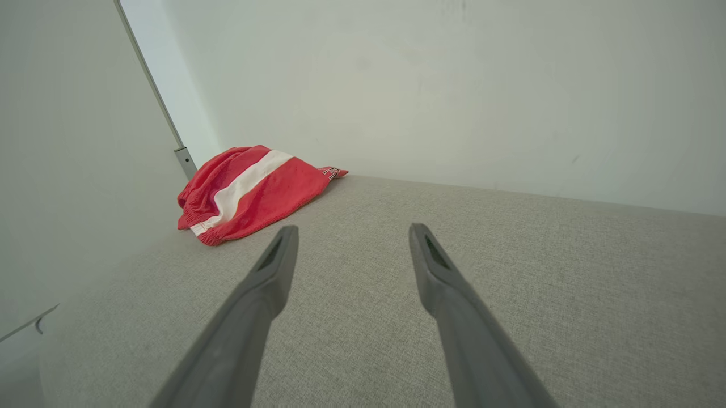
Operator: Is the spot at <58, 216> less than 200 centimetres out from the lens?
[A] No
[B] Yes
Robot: [B]
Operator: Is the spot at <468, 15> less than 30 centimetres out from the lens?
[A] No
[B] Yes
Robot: [A]
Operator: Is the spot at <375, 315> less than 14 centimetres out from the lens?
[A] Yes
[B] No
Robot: [B]
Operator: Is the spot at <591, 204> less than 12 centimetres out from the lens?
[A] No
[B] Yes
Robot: [A]
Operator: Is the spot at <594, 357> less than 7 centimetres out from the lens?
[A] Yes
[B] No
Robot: [B]
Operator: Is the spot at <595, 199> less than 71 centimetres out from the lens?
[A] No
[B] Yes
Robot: [B]
